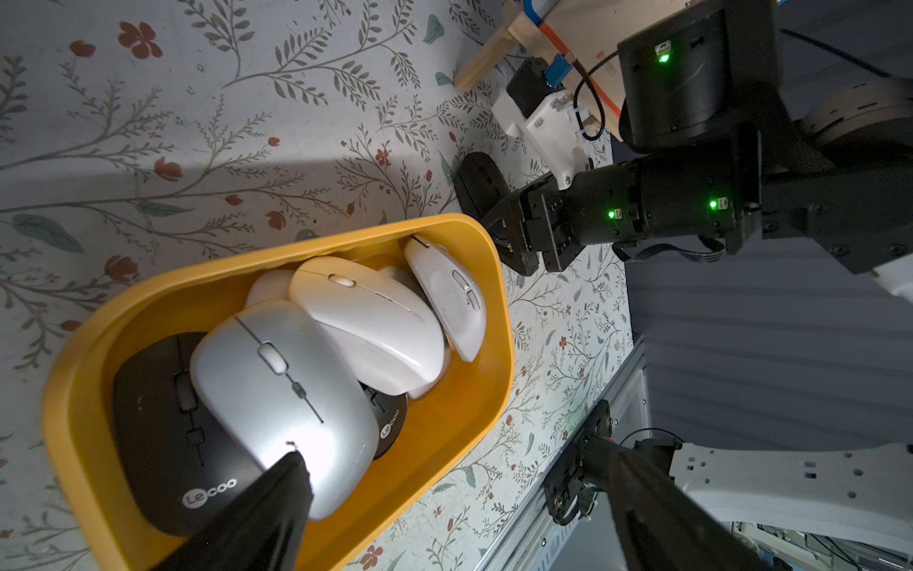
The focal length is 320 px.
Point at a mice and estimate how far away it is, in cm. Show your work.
Position in the image: (277, 385)
Edges: (222, 322), (361, 476)
Apparent size = √((361 − 222)² + (476 − 322)²) = 207 px
Actual size ≈ 10.2 cm
Depth = focal length × actual size ÷ apparent size = 320 × 10.2 ÷ 207 = 15.8 cm
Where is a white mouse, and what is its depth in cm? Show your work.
Position in the image: (382, 326)
Edges: (339, 347), (407, 288)
Apparent size = √((407 − 339)² + (347 − 288)²) = 90 px
Actual size ≈ 5.4 cm
Depth = focal length × actual size ÷ apparent size = 320 × 5.4 ÷ 90 = 19.2 cm
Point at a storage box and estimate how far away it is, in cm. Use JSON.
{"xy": [451, 409], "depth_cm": 27.5}
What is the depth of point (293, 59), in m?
0.212
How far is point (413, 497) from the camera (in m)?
0.207
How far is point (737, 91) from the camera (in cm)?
16.4
